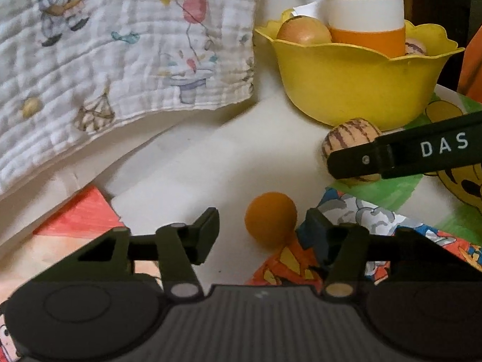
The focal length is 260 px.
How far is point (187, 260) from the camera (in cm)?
7.4
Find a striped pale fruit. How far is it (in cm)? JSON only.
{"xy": [357, 131], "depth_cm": 18.5}
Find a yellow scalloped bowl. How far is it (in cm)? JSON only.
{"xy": [335, 83], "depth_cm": 20.9}
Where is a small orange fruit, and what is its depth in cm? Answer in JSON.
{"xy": [270, 220], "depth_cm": 15.9}
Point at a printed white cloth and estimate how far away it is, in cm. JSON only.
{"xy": [114, 14], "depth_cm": 14.1}
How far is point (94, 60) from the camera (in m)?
0.146
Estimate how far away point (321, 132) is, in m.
0.268
